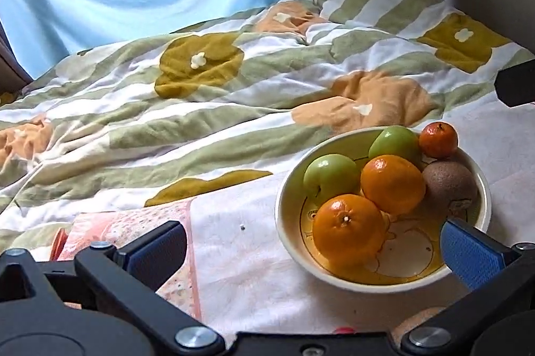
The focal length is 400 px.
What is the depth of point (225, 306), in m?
0.325
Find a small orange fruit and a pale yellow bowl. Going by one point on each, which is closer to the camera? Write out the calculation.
Small orange fruit: at (391, 181), depth ~ 33.8 cm
Pale yellow bowl: at (294, 210), depth ~ 38.0 cm
Compare the depths: 33.8 < 38.0
Closer to the camera: small orange fruit
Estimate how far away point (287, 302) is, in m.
0.322
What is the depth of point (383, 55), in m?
0.909
